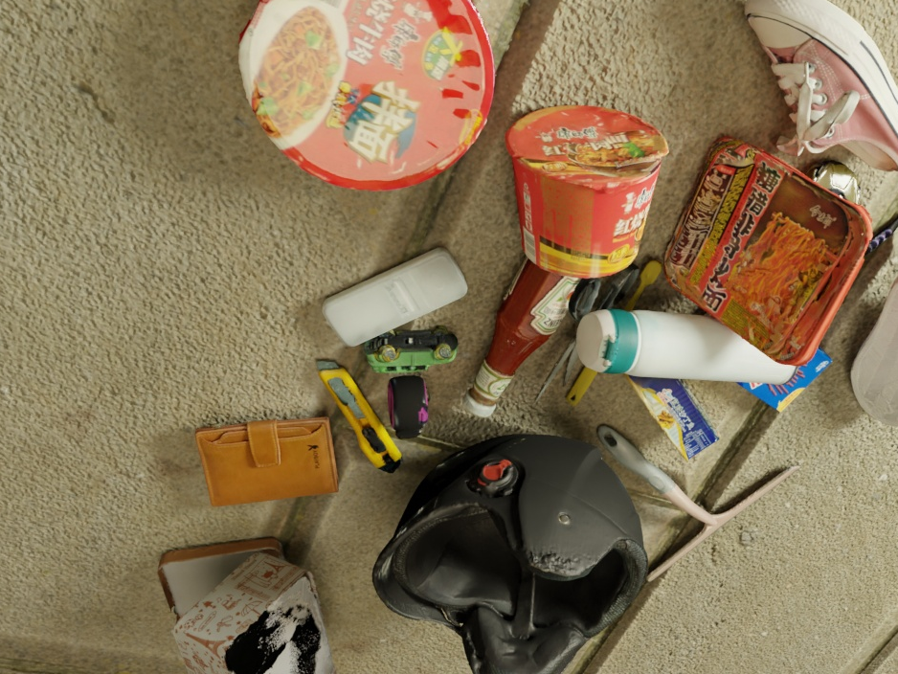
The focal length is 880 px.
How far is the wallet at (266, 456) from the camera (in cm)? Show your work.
Edges: (202, 467), (335, 451)
Physical span across the view ≈ 13.9 cm
Span in the image = sqrt((335 - 202)^2 + (467 - 451)^2) = 134 px
Depth = focal length * physical span / span in the image = 880 * 13.9 / 134 = 91.3 cm
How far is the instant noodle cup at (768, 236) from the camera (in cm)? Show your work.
Edges: (684, 209), (845, 297)
Physical span across the view ≈ 17.4 cm
Span in the image = sqrt((845 - 684)^2 + (297 - 209)^2) = 183 px
Depth = focal length * physical span / span in the image = 880 * 17.4 / 183 = 83.7 cm
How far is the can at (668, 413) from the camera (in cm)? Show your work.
Edges: (631, 376), (691, 458)
Physical span across the view ≈ 11.0 cm
Span in the image = sqrt((691 - 631)^2 + (458 - 376)^2) = 102 px
Depth = focal length * physical span / span in the image = 880 * 11.0 / 102 = 94.9 cm
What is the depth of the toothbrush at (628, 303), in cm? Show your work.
Edges: (657, 260), (568, 403)
Physical span across the view ≈ 17.7 cm
Span in the image = sqrt((657 - 568)^2 + (403 - 260)^2) = 168 px
Depth = focal length * physical span / span in the image = 880 * 17.7 / 168 = 92.7 cm
